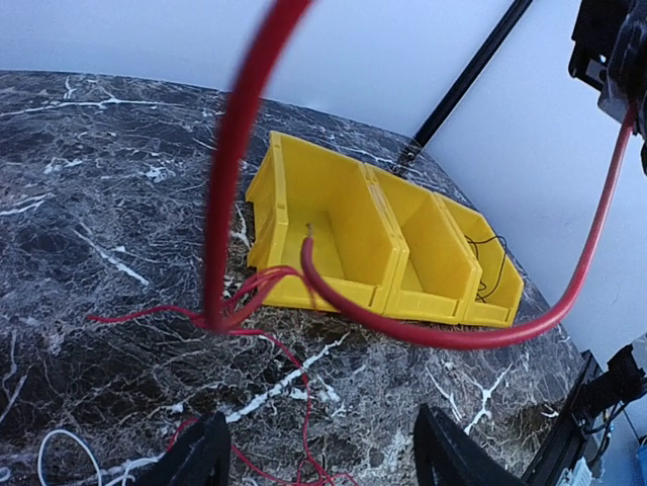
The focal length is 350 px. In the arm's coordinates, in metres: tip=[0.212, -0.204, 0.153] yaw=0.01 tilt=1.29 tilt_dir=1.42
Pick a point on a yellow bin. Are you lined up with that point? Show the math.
Yellow bin: pixel (306, 184)
Going straight down, the gripper lands at: (210, 480)
Gap right in the picture: about 0.044 m
Gap up in the picture: about 0.308 m
Picture right, in the arm's axes = (cos(yaw), sin(yaw)) = (cos(0.01), sin(0.01)) = (1.000, 0.010)
Picture up, in the arm's axes = (-sin(yaw), cos(yaw)) = (-0.010, 1.000)
Move = gap right * picture right + gap up * picture up = 0.044 * (1.000, 0.010) + 0.308 * (-0.010, 1.000) = (0.041, 0.308) m
Target = tip + move = (0.212, -0.204) + (0.041, 0.308) = (0.253, 0.104) m
Length of the move = sqrt(0.041^2 + 0.308^2) = 0.311 m
Lined up (within 0.02 m)? 0.311 >= 0.02, so no
